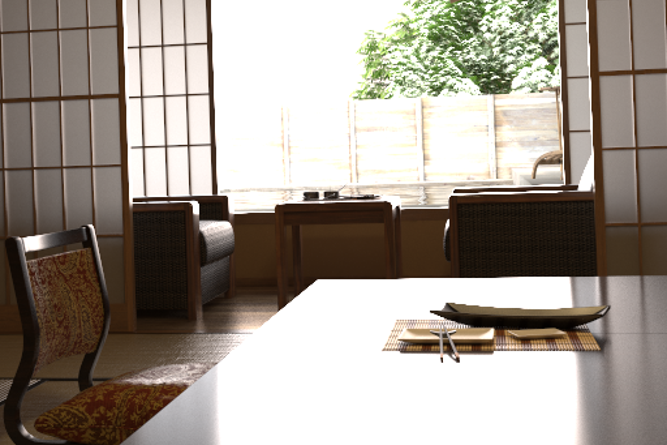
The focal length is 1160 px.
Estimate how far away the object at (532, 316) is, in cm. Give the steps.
Edge pixels: (433, 314), (601, 316)
Physical size ≈ 35.1 cm
Size in pixels = sqrt((601 - 433)^2 + (316 - 314)^2) = 168 px
Depth = focal length * physical size / size in pixels = 1160 * 35.1 / 168 = 242.4 cm
